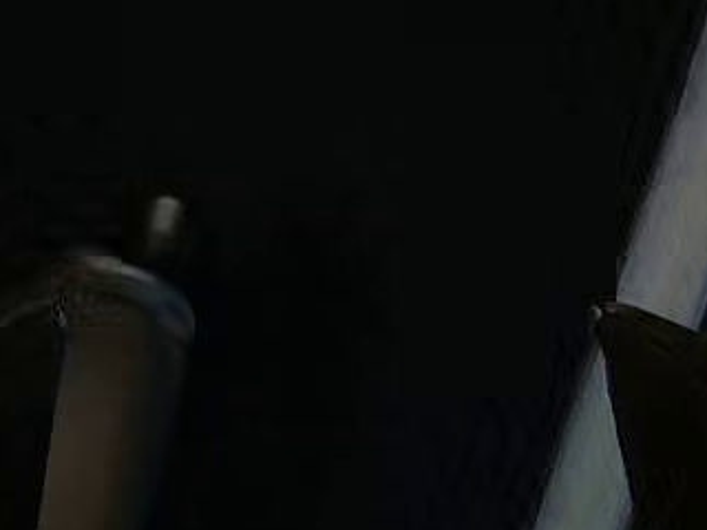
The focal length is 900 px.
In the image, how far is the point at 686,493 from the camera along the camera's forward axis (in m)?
0.094

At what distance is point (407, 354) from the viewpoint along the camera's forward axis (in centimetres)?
51.1

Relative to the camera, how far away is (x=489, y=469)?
50.0 centimetres

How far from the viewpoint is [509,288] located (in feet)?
1.586

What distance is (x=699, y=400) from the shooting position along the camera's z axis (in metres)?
0.093

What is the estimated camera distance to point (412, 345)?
0.514 meters

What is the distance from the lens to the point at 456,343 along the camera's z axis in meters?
0.512

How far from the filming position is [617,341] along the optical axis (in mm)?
117

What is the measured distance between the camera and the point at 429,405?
1.616 feet
